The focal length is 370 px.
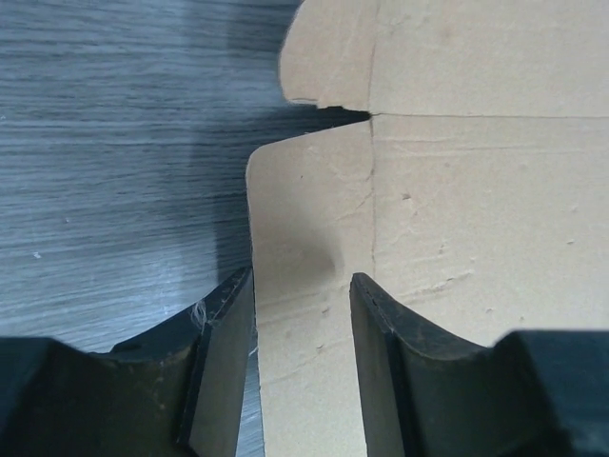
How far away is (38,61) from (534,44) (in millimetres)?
216

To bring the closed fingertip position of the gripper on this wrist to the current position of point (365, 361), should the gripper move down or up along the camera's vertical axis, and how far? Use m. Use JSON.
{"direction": "down", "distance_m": 0.021}

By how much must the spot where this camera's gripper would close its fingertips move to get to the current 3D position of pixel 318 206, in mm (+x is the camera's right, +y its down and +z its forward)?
(8, -27, 11)

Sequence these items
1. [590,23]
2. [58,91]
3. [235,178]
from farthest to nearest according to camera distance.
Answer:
[590,23] > [235,178] > [58,91]

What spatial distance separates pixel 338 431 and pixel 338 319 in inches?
2.51

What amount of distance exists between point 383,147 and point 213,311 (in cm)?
10.8

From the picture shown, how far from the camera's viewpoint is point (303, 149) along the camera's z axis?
152 mm

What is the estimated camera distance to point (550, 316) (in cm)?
23.4

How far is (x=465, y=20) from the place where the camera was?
16.8cm

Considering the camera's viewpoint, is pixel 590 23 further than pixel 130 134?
Yes

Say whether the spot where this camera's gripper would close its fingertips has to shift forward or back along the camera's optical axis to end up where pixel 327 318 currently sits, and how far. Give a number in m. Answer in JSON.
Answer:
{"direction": "forward", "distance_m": 0.024}

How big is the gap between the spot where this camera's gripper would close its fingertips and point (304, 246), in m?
0.016

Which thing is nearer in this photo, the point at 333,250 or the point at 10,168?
the point at 10,168

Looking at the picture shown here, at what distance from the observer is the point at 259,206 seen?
5.90 inches

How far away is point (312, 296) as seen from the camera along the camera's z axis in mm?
168

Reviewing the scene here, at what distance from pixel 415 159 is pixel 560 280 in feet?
0.456

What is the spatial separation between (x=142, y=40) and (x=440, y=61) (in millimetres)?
125

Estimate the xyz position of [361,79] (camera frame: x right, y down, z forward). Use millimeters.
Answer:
(24, -63, 156)

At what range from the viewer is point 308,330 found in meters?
0.171

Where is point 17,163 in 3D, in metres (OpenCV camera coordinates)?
(-0.098, -0.023, 0.126)

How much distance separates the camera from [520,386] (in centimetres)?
3.7

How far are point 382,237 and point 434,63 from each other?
0.270 feet

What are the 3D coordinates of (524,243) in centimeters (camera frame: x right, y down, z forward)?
(12.7, 0.8, 21.3)

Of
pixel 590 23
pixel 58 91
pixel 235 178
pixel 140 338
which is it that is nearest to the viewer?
pixel 140 338

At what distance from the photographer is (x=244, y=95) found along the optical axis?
15.3cm

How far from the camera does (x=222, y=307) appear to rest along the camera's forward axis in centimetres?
10.1

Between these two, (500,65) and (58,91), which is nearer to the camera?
(58,91)
